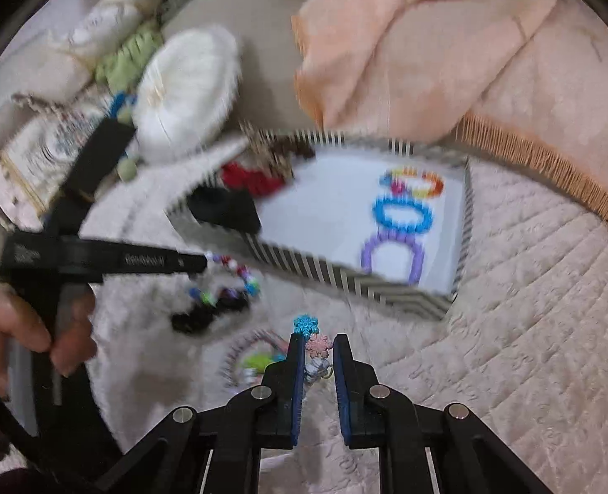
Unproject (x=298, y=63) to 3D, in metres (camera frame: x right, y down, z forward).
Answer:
(-0.015, -0.394, 0.446)

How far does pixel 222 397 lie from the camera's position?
159 mm

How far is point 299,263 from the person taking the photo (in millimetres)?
211

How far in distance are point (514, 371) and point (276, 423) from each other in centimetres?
18.4

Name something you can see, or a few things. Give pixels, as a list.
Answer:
- snowflake charm bracelet (313, 336)

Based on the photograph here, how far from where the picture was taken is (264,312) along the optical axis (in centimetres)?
20.9

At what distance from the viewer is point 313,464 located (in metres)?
0.116

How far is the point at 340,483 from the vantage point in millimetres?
104

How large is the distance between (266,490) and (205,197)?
0.290m

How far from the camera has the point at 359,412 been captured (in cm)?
6.7

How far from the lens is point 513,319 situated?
0.518 feet

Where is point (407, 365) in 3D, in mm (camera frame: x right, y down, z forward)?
(73, 82, 156)

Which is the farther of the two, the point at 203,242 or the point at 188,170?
the point at 188,170

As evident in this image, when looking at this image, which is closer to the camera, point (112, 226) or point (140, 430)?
point (140, 430)

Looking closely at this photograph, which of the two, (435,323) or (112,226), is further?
(112,226)

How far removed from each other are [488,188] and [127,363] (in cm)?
47.8

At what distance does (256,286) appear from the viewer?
0.227 m

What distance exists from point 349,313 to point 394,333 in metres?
0.039
